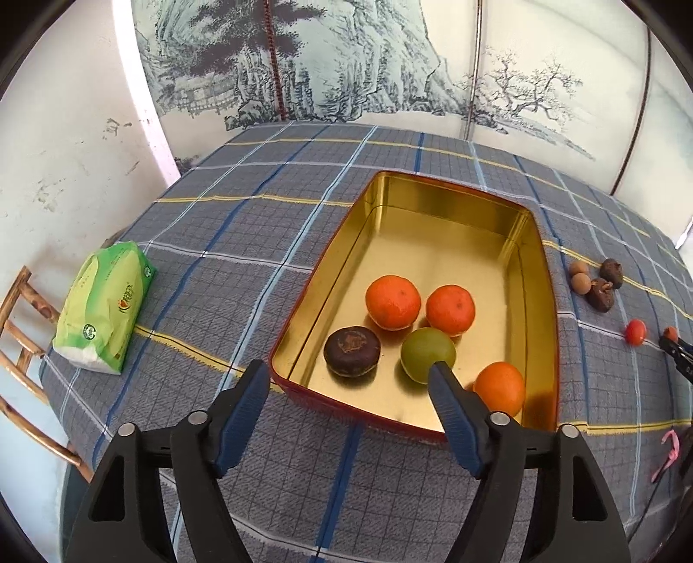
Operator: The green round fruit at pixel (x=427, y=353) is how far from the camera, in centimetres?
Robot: 15.8 cm.
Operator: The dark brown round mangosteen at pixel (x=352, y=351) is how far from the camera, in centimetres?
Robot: 16.9 cm.
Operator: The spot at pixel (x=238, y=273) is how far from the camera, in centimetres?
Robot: 24.8 cm.
